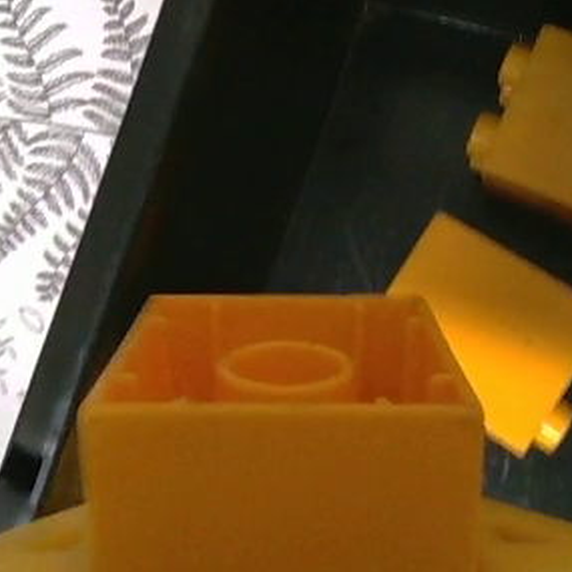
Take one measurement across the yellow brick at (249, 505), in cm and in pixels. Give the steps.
Real size ~ 3.2 cm
Edges: (85, 505), (480, 505)
Apparent size = 480 - 85 = 395 px
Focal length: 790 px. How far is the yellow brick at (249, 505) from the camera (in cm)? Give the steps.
Distance = focal length * real size / apparent size = 790 * 3.2 / 395 = 6.4 cm
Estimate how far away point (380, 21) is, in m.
0.20
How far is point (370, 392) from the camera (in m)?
0.09
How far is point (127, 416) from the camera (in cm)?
6.1
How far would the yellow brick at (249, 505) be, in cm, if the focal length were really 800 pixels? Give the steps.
Distance = focal length * real size / apparent size = 800 * 3.2 / 395 = 6.5 cm
